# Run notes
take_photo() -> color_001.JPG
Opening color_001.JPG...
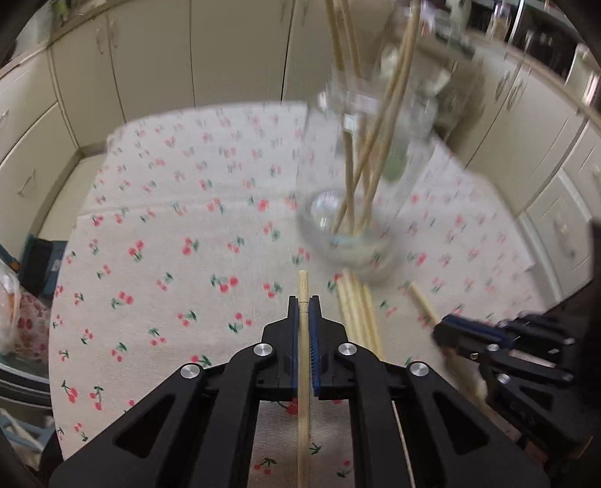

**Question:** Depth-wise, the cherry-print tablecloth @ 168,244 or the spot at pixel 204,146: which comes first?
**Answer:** the cherry-print tablecloth @ 168,244

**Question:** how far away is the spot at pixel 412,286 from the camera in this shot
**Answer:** 171 millimeters or so.

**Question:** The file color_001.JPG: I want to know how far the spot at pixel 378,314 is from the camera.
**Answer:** Approximately 155 millimeters.

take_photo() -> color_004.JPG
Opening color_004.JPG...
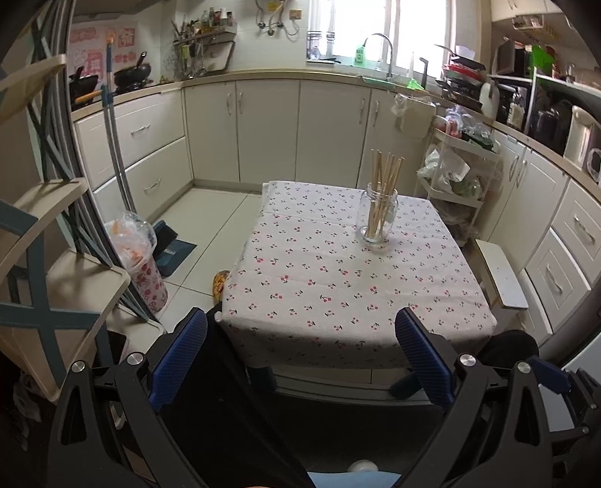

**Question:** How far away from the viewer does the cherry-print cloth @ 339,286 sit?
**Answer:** Roughly 406 millimeters from the viewpoint.

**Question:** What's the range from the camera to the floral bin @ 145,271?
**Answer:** I'd estimate 678 millimeters.

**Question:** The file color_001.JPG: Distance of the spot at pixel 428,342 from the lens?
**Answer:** Close to 145 millimeters.

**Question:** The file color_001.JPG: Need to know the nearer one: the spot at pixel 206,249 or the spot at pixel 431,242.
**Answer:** The spot at pixel 206,249, I think.

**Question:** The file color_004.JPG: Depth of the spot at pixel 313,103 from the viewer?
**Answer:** 1086 millimeters or so.

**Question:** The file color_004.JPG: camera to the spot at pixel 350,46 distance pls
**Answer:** Somewhere near 1271 millimeters.

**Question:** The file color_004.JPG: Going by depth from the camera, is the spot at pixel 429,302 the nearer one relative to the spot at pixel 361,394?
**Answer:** yes

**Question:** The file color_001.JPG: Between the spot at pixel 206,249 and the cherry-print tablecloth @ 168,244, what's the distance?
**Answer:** Close to 33 millimeters.

